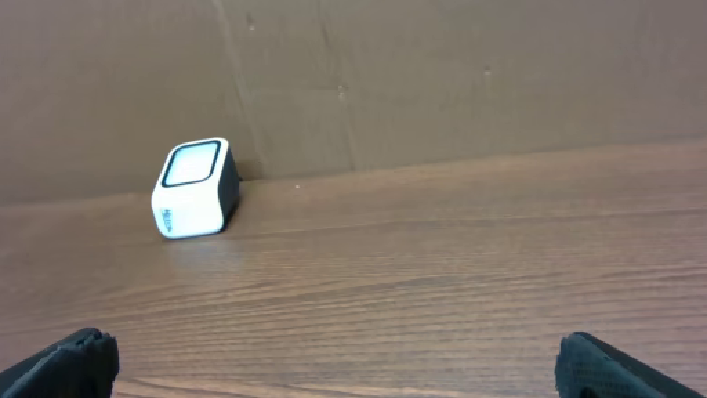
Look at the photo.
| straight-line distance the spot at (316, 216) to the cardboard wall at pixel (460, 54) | 0.271 m |
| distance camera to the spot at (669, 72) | 0.524 m |
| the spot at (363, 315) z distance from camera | 0.381 m |
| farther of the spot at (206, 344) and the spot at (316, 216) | the spot at (316, 216) |
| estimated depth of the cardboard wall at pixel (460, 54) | 0.560 m |
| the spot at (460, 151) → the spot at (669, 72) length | 0.256 m |
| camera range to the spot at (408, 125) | 0.618 m |
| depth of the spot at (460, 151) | 0.622 m |
